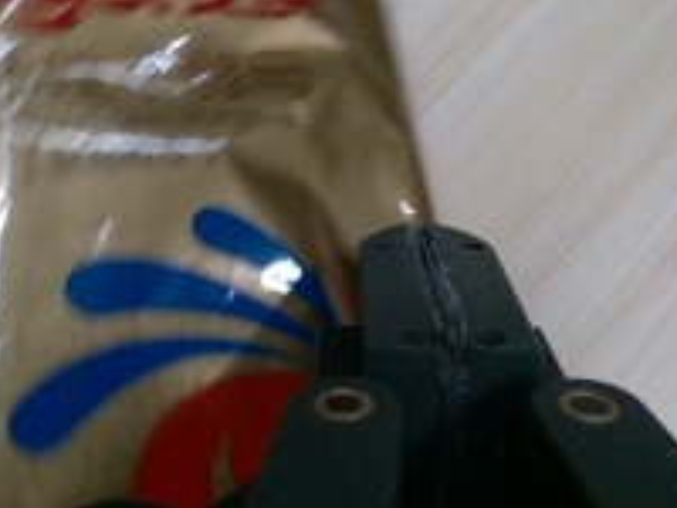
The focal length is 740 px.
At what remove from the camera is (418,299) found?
0.287ft

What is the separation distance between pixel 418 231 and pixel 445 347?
29mm

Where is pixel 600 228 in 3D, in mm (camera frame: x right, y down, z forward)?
(48, -5, 134)

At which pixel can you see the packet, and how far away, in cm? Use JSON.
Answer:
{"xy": [130, 255], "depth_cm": 10.7}

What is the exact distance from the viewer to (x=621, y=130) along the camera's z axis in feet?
0.459

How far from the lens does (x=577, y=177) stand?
0.137m

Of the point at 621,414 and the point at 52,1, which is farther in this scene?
the point at 52,1

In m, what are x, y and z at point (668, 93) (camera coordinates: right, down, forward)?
(0.065, -0.032, 0.142)

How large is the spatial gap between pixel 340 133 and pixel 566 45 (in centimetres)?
5.7

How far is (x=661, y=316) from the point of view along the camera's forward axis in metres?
0.130

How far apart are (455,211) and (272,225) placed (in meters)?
0.038

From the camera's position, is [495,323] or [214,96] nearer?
[495,323]

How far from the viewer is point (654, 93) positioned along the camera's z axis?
0.142 meters

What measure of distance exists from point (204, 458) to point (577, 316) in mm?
69

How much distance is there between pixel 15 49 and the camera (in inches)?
4.42

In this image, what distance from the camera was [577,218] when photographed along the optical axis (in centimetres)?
13.4

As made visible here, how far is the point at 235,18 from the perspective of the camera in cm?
12.0
